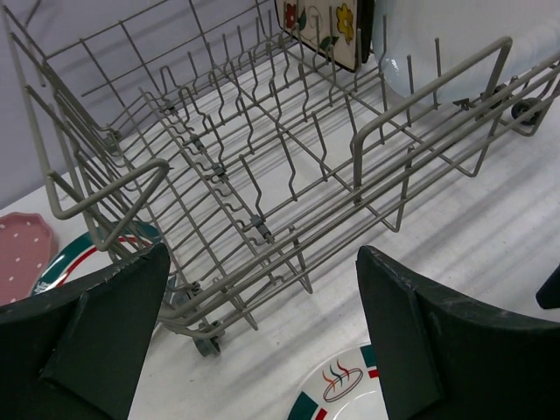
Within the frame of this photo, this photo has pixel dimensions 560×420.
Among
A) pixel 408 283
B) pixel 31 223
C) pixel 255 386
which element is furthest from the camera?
pixel 31 223

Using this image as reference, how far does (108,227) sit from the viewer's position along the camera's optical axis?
237 millimetres

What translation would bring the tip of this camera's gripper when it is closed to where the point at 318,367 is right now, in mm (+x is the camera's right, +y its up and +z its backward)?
(45, -121, -156)

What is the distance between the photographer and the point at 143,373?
36.1 cm

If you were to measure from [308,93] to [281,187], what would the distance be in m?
0.170

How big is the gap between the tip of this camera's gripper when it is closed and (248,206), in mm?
307

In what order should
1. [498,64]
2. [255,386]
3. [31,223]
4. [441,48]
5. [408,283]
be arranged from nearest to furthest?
[408,283] < [498,64] < [255,386] < [441,48] < [31,223]

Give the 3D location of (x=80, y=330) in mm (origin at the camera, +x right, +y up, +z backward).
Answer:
(-48, -29, -85)

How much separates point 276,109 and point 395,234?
0.272 meters

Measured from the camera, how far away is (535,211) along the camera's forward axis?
368mm

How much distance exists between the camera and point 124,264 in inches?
4.53

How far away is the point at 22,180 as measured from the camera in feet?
1.847

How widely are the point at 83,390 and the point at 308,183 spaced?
1.261 feet

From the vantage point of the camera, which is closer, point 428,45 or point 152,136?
point 428,45

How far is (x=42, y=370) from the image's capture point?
7.1 centimetres

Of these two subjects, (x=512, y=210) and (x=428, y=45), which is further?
(x=428, y=45)

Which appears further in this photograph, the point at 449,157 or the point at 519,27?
the point at 449,157

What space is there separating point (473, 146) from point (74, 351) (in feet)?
1.549

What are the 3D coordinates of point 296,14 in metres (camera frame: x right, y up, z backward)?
(0.037, 0.321, -0.550)

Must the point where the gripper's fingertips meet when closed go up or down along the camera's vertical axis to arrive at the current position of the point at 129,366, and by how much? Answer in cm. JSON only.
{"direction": "down", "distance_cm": 3.4}

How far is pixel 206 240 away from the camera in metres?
0.433

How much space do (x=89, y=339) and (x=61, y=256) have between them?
0.430 metres

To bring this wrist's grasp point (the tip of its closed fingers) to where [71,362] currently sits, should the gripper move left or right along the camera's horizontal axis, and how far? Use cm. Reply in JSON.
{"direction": "left", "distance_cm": 4.3}

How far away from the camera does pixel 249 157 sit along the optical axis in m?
0.500

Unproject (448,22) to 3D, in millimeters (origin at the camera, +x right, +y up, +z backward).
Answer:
(205, 224, -397)

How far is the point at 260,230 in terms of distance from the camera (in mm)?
409

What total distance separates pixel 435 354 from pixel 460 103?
0.433 meters
